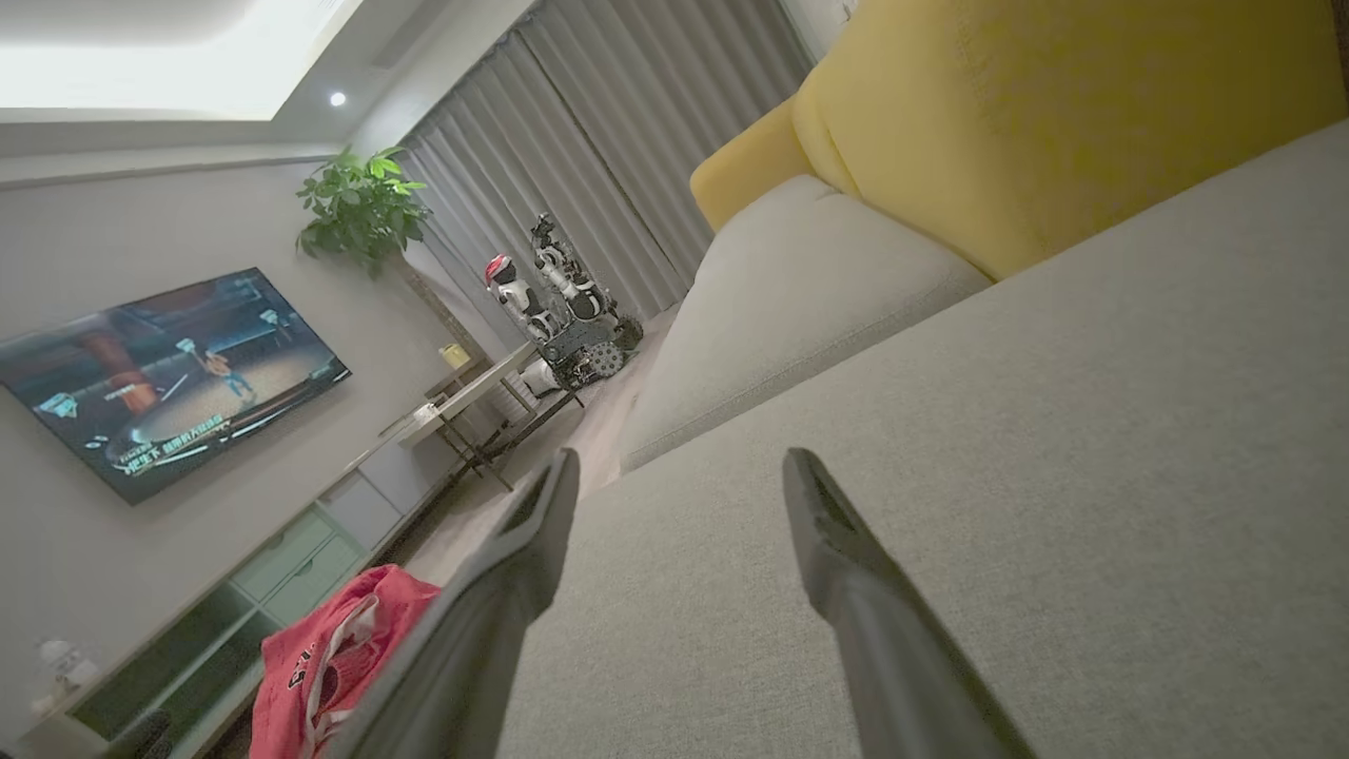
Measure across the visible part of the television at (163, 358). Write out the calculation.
Physical size ≈ 73.9 cm
Opposite edges: (130, 303), (220, 453)
Apparent size = √((220 − 130)² + (453 − 303)²) = 175 px
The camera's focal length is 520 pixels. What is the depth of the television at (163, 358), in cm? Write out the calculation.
Depth = focal length × physical size ÷ apparent size = 520 × 73.9 ÷ 175 = 219.6 cm
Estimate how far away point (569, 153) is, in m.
3.590
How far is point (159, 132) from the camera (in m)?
2.419
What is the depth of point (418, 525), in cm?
288.1
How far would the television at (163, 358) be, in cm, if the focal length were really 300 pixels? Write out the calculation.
Depth = focal length × physical size ÷ apparent size = 300 × 73.9 ÷ 175 = 126.7 cm
